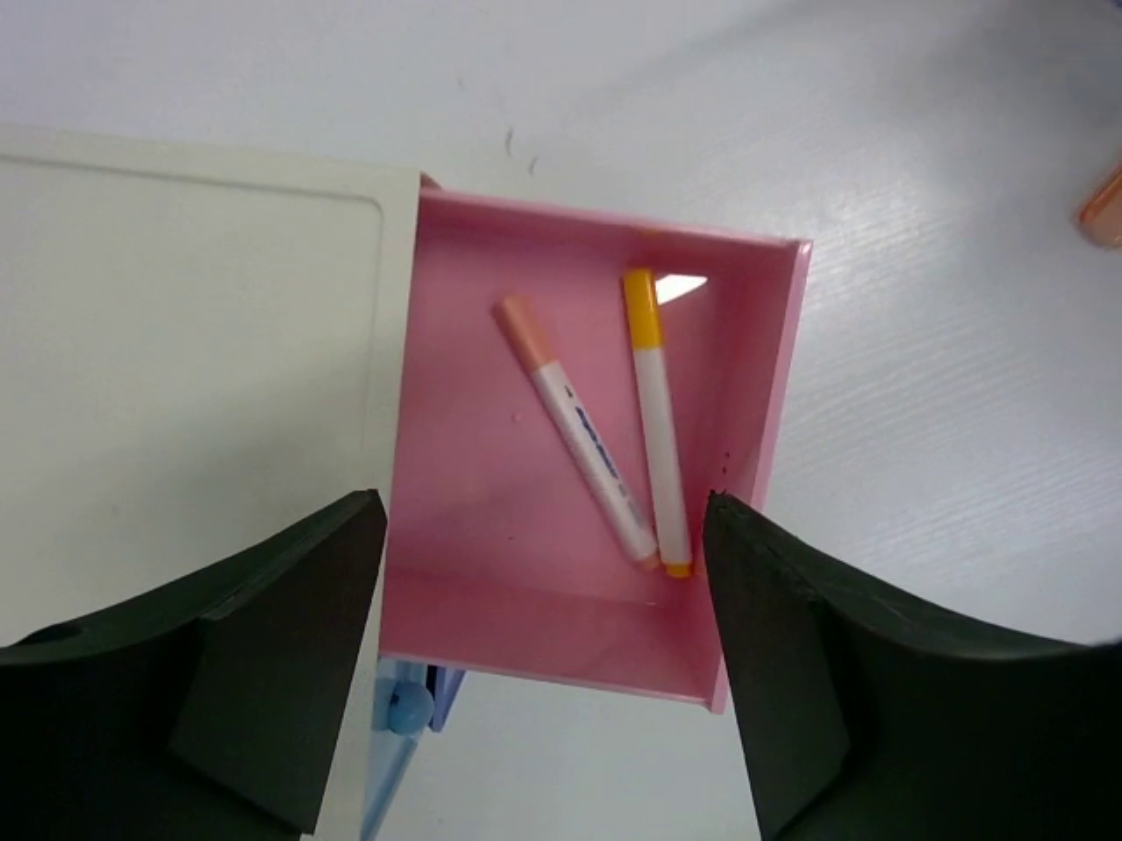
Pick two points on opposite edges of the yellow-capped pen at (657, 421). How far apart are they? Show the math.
Actual span ≈ 12.2 cm
Edges: (637, 268), (679, 577)
Span in the image = √((679 - 637)² + (577 - 268)²) = 312 px
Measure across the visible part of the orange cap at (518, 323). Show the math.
Actual span ≈ 2.9 cm
Edges: (506, 299), (540, 366)
Span in the image = √((540 - 506)² + (366 - 299)²) = 75 px
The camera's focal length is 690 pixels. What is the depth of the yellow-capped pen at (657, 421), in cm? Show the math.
Distance = focal length × actual span / span in the image = 690 × 12.2 / 312 = 27.0 cm
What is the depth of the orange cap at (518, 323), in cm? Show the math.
Distance = focal length × actual span / span in the image = 690 × 2.9 / 75 = 26.7 cm
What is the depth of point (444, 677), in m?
0.306
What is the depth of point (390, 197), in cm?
19.6
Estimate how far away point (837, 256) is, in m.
0.341
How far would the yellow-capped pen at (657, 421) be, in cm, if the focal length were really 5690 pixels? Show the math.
Distance = focal length × actual span / span in the image = 5690 × 12.2 / 312 = 222.5 cm
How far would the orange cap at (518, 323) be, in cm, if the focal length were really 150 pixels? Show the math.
Distance = focal length × actual span / span in the image = 150 × 2.9 / 75 = 5.8 cm
